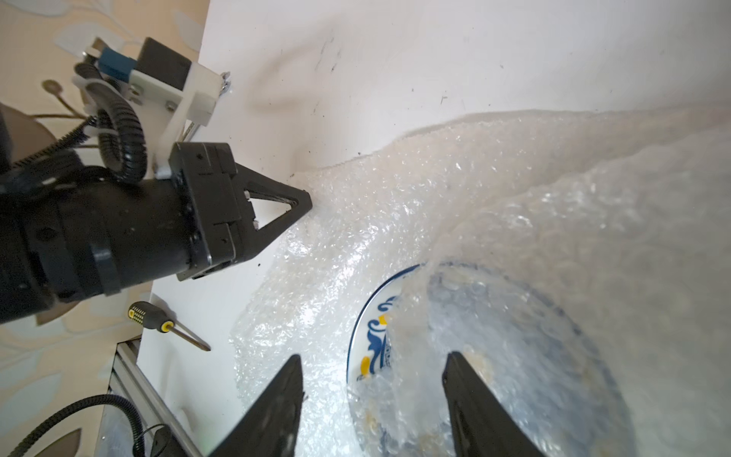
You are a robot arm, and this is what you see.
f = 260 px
quick depth q: does the wrap at (395, 198) need to go farther from the cam or closer to the cam to get to the screwdriver at (152, 316)?
Answer: farther
In the image, should the wrap at (395, 198) move up or down to reach the screwdriver at (152, 316)?
Answer: down
Can you say whether moving the gripper left would take it away from the screwdriver at (152, 316)?
Answer: No
moving the gripper right: does that increase its distance from the wrap at (395, 198)?
Answer: No
